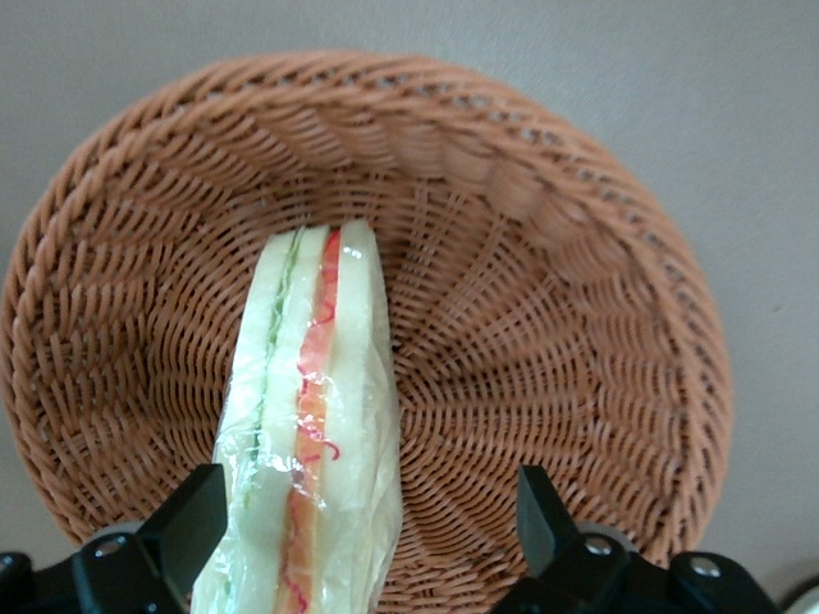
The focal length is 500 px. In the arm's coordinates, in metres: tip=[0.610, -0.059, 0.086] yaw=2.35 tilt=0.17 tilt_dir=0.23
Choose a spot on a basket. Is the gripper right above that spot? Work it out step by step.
Basket: pixel (563, 307)
Spot straight below the gripper: (376, 472)
Offset right in the picture: about 0.073 m
Offset up in the picture: about 0.035 m
Picture right, in the arm's axes = (cos(yaw), sin(yaw)) = (cos(2.35), sin(2.35)) = (-0.703, 0.711)
Picture up, in the arm's axes = (-sin(yaw), cos(yaw)) = (-0.711, -0.703)
Move = offset right * picture right + offset up * picture up = 0.073 * (-0.703, 0.711) + 0.035 * (-0.711, -0.703) = (-0.076, 0.027) m
Goal = tip + move = (0.610, -0.059) + (-0.076, 0.027) = (0.534, -0.032) m
Distance to move = sqrt((-0.076)^2 + 0.027^2) = 0.081 m
Lined up (within 0.02 m)? 0.081 >= 0.02, so no
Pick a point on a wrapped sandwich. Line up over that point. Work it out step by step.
Wrapped sandwich: pixel (314, 435)
Spot straight below the gripper: (376, 472)
Offset right in the picture: about -0.018 m
Offset up in the picture: about 0.015 m
Picture right, in the arm's axes = (cos(yaw), sin(yaw)) = (cos(2.35), sin(2.35)) = (-0.703, 0.711)
Picture up, in the arm's axes = (-sin(yaw), cos(yaw)) = (-0.711, -0.703)
Move = offset right * picture right + offset up * picture up = -0.018 * (-0.703, 0.711) + 0.015 * (-0.711, -0.703) = (0.002, -0.023) m
Goal = tip + move = (0.610, -0.059) + (0.002, -0.023) = (0.612, -0.082) m
Distance to move = sqrt(0.002^2 + (-0.023)^2) = 0.023 m
Lined up already (within 0.02 m)? 0.023 >= 0.02, so no
